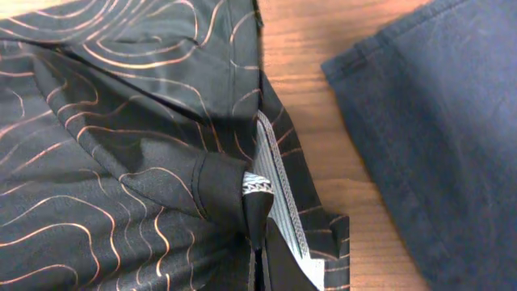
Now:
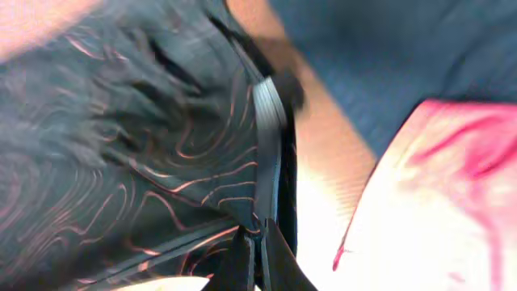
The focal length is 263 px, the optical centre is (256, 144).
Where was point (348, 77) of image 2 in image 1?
[434, 211]
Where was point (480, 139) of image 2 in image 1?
out of view
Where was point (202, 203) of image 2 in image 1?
out of view
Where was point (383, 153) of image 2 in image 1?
out of view
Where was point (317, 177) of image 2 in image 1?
out of view
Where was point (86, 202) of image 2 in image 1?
out of view
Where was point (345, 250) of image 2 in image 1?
out of view
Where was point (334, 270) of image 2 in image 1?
out of view
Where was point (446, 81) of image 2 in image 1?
out of view
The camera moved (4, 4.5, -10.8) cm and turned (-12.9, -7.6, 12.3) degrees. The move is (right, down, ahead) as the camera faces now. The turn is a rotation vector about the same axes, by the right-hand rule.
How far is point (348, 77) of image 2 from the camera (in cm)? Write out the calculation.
Match in image 1: (434, 211)
Lens distortion: small
Corrected for the turn = (434, 211) rotated by (12.9, 7.6, -12.3) degrees = (492, 108)
Shift in x = 492 - 348 = 144 px
Pixels from centre = 492 - 256 = 236 px
Depth = (focal length * move right - pixels from centre * move ahead) / shift = (263 * 4 - 236 * (-10.8)) / 144 = (1052 - (-2548.8)) / 144 = 3600.8 / 144 = 25.0 cm
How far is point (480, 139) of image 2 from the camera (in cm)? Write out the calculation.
Match in image 1: out of view, so can't triangulate
Depth by eye ~ 19.9 cm
